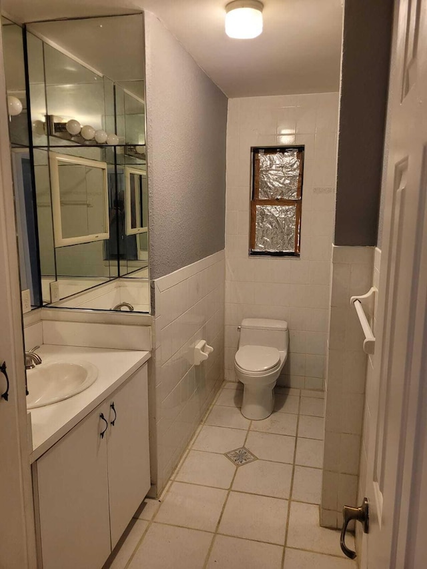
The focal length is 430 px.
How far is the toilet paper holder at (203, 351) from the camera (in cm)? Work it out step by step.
Opposite edges: (199, 340), (199, 365)
True size ≈ 16.5 cm
Size in the image = 365 - 340 = 25 px
Distance = focal length * true size / size in the image = 430 * 16.5 / 25 = 283.8 cm
